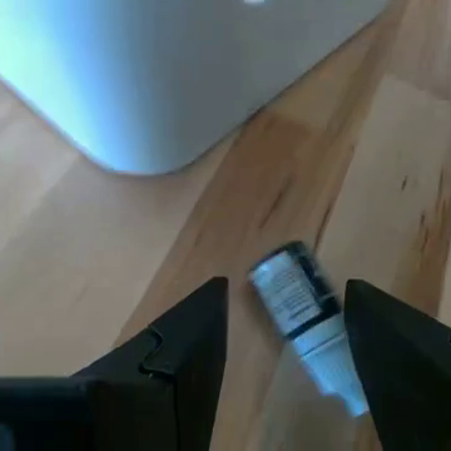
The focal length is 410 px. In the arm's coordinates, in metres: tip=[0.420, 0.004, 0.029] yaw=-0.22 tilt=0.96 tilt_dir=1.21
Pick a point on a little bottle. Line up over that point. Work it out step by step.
Little bottle: at (295, 312)
Going straight down, the gripper lands at: (291, 306)
Offset right in the image ≈ 0.001 m
Offset up in the image ≈ -0.002 m
Image right, in the arm's axes = (cos(yaw), sin(yaw)) = (cos(-0.22), sin(-0.22)) = (0.976, -0.218)
Image up, in the arm's axes = (-sin(yaw), cos(yaw)) = (0.218, 0.976)
Move = offset right × image right + offset up × image up = 0.001 × (0.976, -0.218) + (-0.002) × (0.218, 0.976) = (0.001, -0.002) m
New position = tip + move = (0.420, 0.004) + (0.001, -0.002) = (0.421, 0.002) m
Length of the move = √(0.001² + (-0.002)²) = 0.002 m
Lined up before moving (within 0.02 m)? 0.002 < 0.02, so yes
